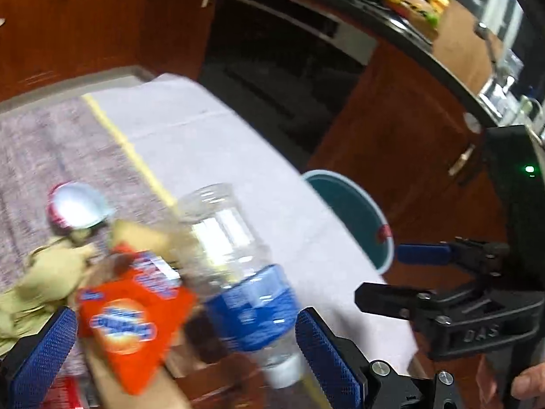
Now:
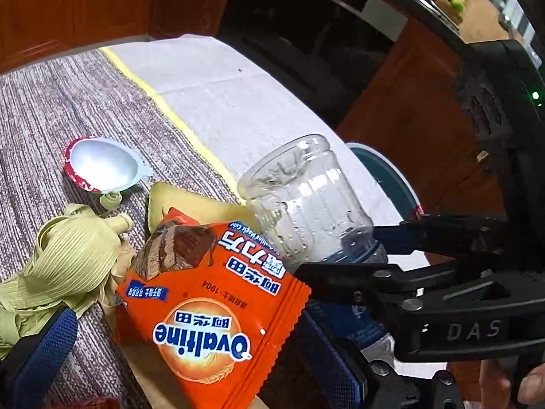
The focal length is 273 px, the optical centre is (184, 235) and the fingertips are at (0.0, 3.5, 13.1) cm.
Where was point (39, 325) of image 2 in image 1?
[36, 325]
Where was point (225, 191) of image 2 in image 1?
[172, 224]
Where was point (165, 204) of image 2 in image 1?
[123, 236]
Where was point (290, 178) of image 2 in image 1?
[198, 218]
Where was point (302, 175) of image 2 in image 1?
[210, 214]
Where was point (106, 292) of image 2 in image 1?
[75, 300]
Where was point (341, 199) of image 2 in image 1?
[241, 232]
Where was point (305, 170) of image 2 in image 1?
[211, 211]
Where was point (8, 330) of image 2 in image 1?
[6, 325]
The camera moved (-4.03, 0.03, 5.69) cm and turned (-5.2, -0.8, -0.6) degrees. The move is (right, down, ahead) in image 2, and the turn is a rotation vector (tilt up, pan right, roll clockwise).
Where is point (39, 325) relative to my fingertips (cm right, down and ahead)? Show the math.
Same point in image 1: (36, 325)
Lens distortion: too large to triangulate
Depth by eye ≈ 13.6 cm
Right of the camera ≈ -8.4 cm
Down from the camera ≈ 5.2 cm
From the fingertips = (right, down, depth) − fingertips = (-8.4, 5.2, 13.6) − (0.0, 3.5, 13.1) = (-8.4, 1.7, 0.5) cm
If I closed now, would that point be between the fingertips? no
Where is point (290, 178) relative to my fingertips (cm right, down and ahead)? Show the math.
Same point in image 1: (198, 218)
Lens distortion: too large to triangulate
Depth by eye ≈ 12.5 cm
Right of the camera ≈ 5.2 cm
Down from the camera ≈ -2.8 cm
From the fingertips = (right, down, depth) − fingertips = (5.2, -2.8, 12.5) − (0.0, 3.5, 13.1) = (5.2, -6.3, -0.6) cm
If I closed now, would that point be between the fingertips? no
